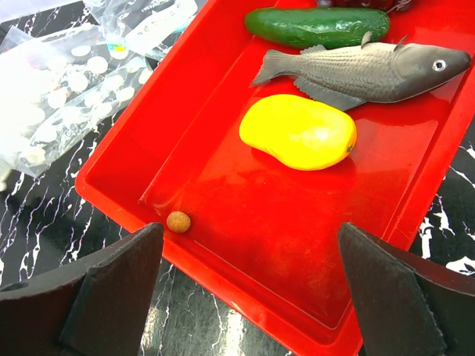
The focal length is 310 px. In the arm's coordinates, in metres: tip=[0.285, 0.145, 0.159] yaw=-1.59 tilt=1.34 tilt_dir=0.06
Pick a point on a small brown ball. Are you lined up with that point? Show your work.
Small brown ball: pixel (178, 221)
Where the gripper would land, going straight down: (305, 280)
Offset right in the image ≈ -0.120 m
Offset up in the image ≈ 0.063 m
Image right, in the arm's axes = (cos(yaw), sin(yaw)) = (cos(-1.59), sin(-1.59)) = (-0.019, -1.000)
Image up, in the arm's axes = (-sin(yaw), cos(yaw)) = (1.000, -0.019)
Move = offset right * image right + offset up * image up = -0.120 * (-0.019, -1.000) + 0.063 * (1.000, -0.019) = (0.065, 0.119) m
Goal = tip + move = (0.285, 0.145) + (0.065, 0.119) = (0.350, 0.264) m
Length of the move = sqrt(0.065^2 + 0.119^2) = 0.136 m
Lined up (within 0.02 m)? 0.136 >= 0.02, so no
